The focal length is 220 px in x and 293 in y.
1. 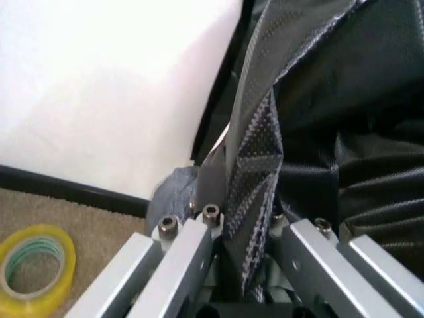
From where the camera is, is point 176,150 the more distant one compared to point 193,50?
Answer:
yes
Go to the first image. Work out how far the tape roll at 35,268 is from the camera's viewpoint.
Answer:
0.400 m
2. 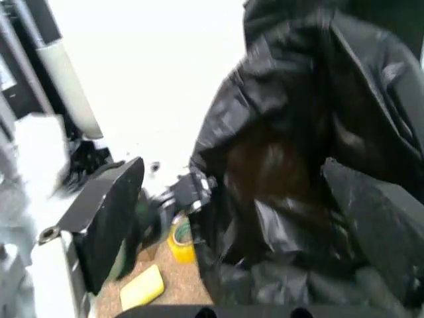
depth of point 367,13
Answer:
0.359 m
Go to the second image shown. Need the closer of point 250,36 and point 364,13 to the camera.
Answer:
point 364,13
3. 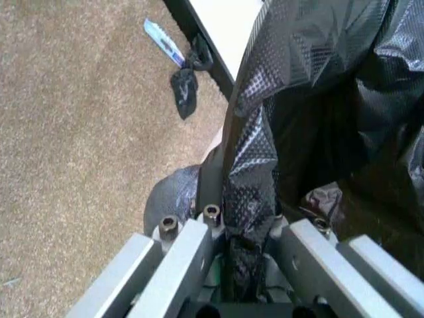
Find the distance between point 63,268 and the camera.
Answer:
0.313 m
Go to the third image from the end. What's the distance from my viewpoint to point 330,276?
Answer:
0.064 m
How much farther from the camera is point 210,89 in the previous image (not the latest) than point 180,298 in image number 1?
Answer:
0.522 m
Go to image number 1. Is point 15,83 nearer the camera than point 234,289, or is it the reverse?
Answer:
point 234,289
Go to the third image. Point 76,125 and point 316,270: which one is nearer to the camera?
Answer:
point 316,270
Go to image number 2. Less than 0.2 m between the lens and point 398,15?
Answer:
no
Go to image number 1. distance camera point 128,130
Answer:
0.408 m
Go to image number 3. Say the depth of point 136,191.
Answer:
0.401 m
